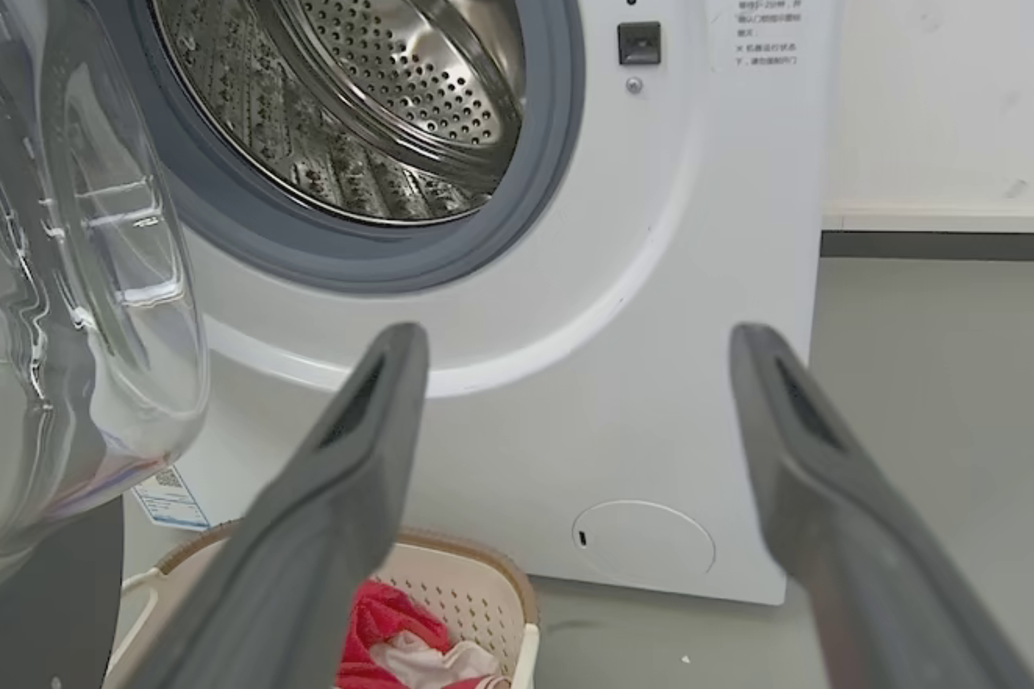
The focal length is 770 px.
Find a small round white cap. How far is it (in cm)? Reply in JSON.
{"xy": [641, 536], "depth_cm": 60.5}
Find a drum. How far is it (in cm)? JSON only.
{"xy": [350, 13], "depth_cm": 82.4}
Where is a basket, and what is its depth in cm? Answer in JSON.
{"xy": [494, 592], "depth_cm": 55.7}
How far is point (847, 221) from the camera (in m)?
1.058
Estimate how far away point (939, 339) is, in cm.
92.6
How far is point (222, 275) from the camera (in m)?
0.562
